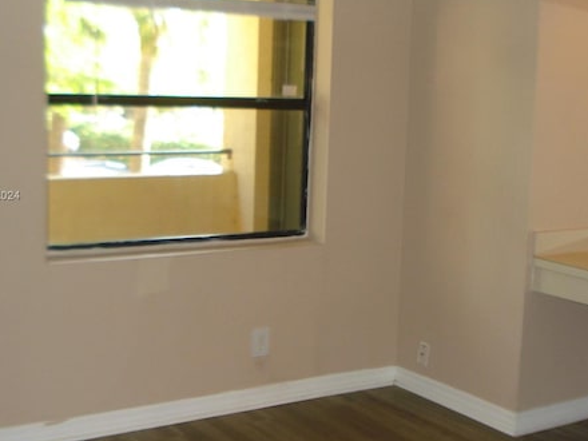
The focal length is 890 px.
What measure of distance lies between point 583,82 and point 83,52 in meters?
2.25

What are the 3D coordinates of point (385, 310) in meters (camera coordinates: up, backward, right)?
(-0.47, -4.68, 0.48)

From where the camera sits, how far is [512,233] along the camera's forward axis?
4066mm

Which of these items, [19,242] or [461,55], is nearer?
[19,242]

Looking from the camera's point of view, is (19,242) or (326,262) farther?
(326,262)

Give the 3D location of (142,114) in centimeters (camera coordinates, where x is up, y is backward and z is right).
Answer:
(47, -394, -68)

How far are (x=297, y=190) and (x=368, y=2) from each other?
995 mm

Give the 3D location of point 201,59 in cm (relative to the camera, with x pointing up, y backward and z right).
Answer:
(74, -406, -43)

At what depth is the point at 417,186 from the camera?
4569 mm

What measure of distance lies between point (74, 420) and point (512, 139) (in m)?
2.29

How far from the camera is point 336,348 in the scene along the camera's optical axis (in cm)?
453

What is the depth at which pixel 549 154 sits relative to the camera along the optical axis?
401cm

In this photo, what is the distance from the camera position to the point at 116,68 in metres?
3.84

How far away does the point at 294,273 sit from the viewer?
433 centimetres

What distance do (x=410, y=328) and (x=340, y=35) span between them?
155 cm

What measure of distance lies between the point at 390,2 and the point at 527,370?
1.91 meters

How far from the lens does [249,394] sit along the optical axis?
426 centimetres

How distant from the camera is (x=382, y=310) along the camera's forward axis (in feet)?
15.3

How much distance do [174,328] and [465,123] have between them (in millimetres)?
1685

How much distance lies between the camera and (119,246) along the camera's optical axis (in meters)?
3.91
